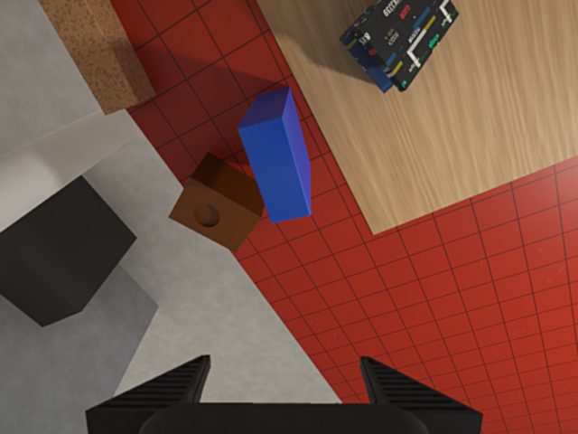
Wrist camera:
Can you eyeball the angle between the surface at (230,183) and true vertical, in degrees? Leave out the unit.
0
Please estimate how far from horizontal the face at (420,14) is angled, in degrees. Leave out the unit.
41
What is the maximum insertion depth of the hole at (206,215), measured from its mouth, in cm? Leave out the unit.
0.4
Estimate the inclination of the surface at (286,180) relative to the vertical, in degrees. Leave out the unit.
90
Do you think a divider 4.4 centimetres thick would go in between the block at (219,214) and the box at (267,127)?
no
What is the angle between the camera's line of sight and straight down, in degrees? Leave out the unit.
32
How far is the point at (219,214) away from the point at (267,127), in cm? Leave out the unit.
11.6
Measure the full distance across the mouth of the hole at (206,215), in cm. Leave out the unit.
2.5
